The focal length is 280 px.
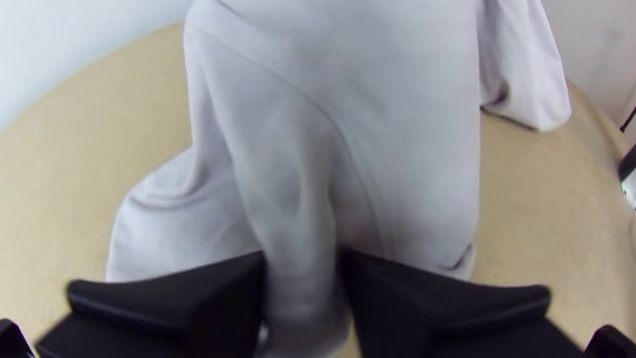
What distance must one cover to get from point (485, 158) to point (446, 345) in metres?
0.214

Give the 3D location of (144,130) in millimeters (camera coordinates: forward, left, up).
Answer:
(195, 141, 41)

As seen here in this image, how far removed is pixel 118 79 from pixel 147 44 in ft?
0.277

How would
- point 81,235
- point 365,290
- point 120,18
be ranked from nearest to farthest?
point 365,290 < point 81,235 < point 120,18

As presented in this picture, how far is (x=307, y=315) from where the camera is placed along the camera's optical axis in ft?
0.323

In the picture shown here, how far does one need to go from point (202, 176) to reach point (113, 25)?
33.9 cm

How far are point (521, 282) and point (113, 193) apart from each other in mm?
289

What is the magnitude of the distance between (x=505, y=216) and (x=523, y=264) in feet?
0.132

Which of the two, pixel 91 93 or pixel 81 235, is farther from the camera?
pixel 91 93

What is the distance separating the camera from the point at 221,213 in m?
0.154

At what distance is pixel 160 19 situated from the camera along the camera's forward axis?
335 millimetres

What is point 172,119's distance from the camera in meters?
0.204

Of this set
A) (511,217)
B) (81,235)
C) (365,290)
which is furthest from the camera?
(511,217)

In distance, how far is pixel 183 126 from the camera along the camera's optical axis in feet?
0.655

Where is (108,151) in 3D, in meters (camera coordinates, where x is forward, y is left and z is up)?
(0.179, 0.170, 0.023)

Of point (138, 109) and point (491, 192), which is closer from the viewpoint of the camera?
point (491, 192)

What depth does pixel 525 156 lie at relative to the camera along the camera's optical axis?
0.218 meters

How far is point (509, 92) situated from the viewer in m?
0.208

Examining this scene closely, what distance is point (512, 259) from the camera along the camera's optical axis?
0.153 m

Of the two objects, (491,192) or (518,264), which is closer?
(518,264)

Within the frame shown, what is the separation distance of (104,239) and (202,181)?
79 millimetres

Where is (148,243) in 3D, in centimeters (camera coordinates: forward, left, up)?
(13.9, 9.9, -3.8)

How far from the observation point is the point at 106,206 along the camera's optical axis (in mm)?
151
